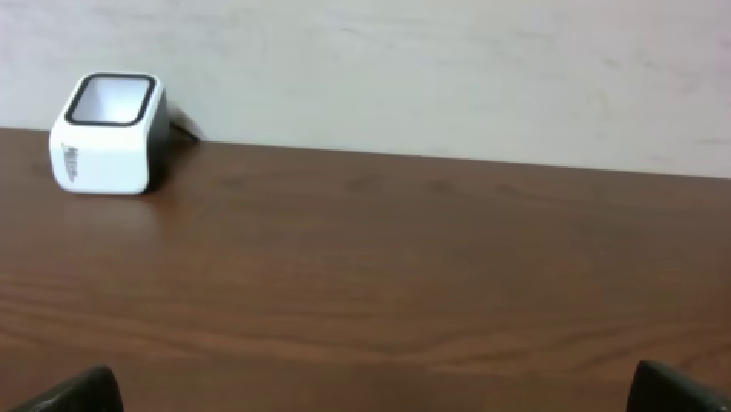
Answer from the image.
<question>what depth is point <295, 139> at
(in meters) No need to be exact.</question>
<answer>About 0.61 m from the camera.</answer>
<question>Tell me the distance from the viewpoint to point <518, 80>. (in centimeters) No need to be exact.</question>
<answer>57 cm or so.</answer>
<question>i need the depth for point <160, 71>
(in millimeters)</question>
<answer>569 mm, roughly.</answer>
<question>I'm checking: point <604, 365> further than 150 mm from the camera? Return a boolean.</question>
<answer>True</answer>
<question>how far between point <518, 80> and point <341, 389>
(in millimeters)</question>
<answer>Around 420 mm.</answer>
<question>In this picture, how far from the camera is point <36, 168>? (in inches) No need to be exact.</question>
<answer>It's 20 in away.</answer>
